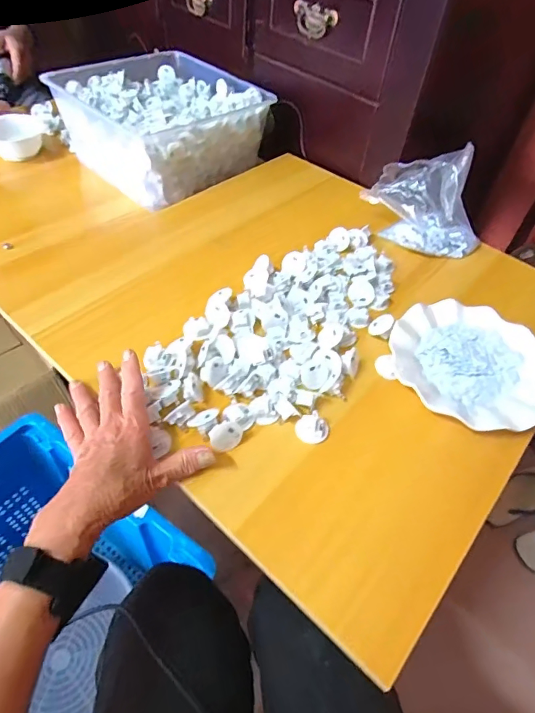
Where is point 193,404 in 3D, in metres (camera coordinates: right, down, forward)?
(-0.075, 0.049, 0.447)

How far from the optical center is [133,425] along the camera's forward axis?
0.40 m

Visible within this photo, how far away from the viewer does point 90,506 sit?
13.21 inches

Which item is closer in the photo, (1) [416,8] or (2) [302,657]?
(2) [302,657]

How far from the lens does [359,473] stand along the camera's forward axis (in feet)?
1.39

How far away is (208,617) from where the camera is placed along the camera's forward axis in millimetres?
434

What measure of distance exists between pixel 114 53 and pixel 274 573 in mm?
1437

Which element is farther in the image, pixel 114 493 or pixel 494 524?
pixel 494 524

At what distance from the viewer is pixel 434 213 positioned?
0.66 metres

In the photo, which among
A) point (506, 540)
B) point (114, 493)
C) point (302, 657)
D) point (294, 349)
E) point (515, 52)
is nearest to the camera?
point (114, 493)

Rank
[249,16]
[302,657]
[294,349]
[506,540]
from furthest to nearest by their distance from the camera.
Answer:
1. [506,540]
2. [249,16]
3. [294,349]
4. [302,657]

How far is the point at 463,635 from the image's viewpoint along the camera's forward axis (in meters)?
0.81

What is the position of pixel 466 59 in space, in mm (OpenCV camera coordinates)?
(526, -784, 1161)

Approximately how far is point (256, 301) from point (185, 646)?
0.37 meters

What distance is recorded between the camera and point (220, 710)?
0.39 meters

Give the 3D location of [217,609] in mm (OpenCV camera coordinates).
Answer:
(-51, 260, 452)

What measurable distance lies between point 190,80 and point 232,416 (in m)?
0.76

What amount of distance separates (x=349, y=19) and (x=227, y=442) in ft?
2.17

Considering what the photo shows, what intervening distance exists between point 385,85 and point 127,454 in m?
0.66

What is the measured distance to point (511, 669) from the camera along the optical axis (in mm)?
791

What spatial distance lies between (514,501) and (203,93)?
1.08m

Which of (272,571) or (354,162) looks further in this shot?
(354,162)

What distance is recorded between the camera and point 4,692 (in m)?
0.28
